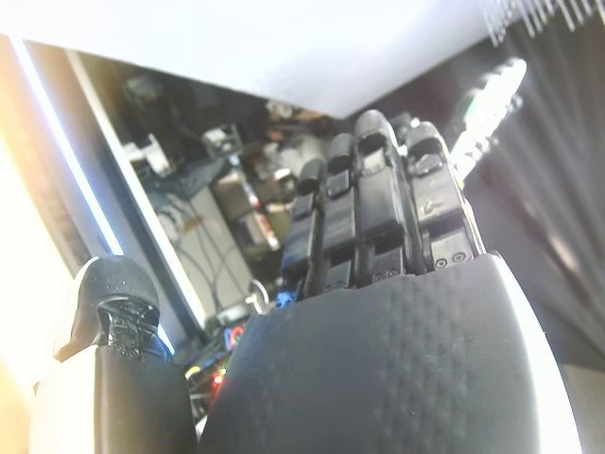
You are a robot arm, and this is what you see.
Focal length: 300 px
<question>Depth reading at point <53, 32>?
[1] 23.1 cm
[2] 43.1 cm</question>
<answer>1</answer>
